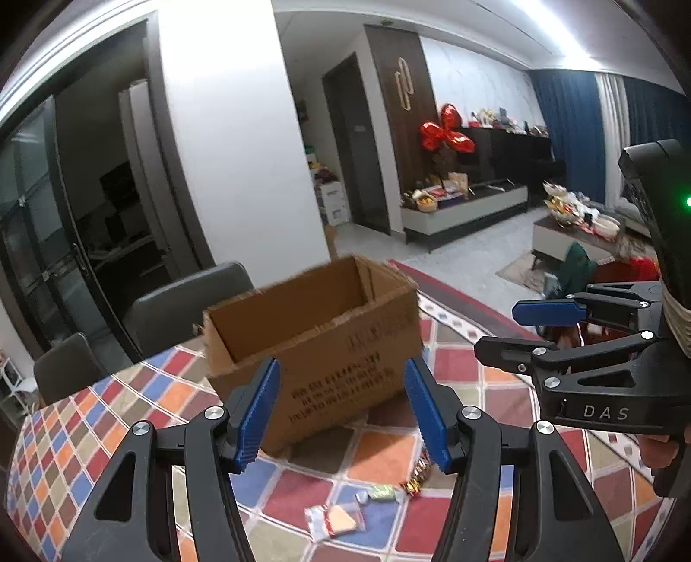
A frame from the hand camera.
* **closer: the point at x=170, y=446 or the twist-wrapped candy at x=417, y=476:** the point at x=170, y=446
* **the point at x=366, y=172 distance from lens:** 2920 millimeters
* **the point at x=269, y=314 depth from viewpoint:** 362 millimeters
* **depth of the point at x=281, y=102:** 1022 millimeters
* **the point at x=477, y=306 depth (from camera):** 439 millimeters
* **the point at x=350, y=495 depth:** 224 millimeters
